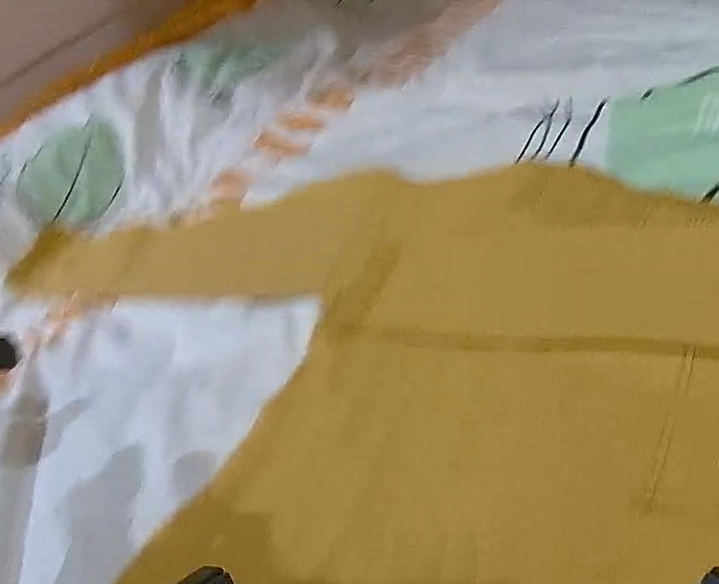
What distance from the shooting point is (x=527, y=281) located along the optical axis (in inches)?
13.72

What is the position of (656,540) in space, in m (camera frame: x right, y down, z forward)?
(0.095, 0.079, 0.204)

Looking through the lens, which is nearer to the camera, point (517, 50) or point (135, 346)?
point (135, 346)

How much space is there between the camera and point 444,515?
0.809ft

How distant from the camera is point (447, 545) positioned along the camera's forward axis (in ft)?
0.77

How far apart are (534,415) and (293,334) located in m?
0.16

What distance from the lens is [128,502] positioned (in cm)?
31.5

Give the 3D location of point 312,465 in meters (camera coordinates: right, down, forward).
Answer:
(-0.020, 0.072, 0.291)

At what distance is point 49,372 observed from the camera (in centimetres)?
43.1

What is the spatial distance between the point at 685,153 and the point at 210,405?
1.058 ft

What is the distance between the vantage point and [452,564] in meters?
0.23

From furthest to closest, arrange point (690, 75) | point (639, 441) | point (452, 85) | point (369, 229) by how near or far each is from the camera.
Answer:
point (452, 85) > point (690, 75) > point (369, 229) > point (639, 441)

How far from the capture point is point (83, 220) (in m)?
0.66

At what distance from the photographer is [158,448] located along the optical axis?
0.34m

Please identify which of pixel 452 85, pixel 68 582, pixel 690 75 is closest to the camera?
pixel 68 582

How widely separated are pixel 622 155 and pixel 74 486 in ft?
1.26

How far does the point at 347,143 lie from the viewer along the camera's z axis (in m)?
0.59

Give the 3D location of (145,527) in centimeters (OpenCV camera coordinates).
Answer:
(-9.9, 10.2, 29.9)

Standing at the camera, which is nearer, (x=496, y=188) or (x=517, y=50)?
(x=496, y=188)

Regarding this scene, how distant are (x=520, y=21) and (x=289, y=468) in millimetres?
631

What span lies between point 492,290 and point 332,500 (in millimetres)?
139

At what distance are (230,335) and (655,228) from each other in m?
0.24

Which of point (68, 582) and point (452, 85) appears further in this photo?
point (452, 85)
